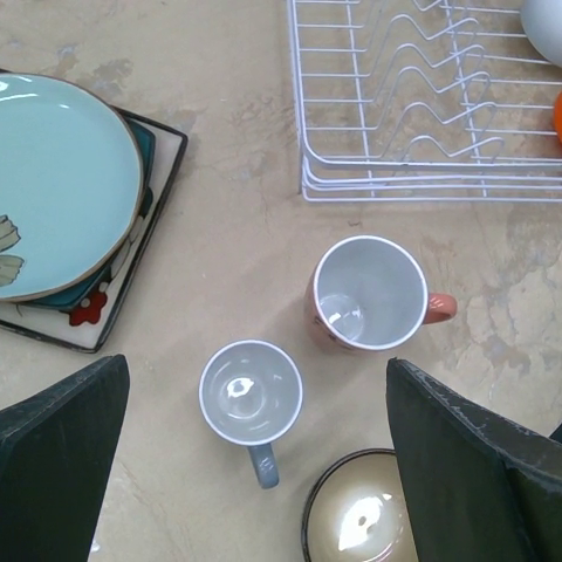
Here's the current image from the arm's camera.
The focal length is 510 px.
1. If this image were projected onto a see-through screen, is the round teal plate located at column 9, row 182 on the right or left for viewers on the projector's side?
left
2. To get closer to the pink mug, which way should the gripper slide sideways in the camera's view, right or left?
right
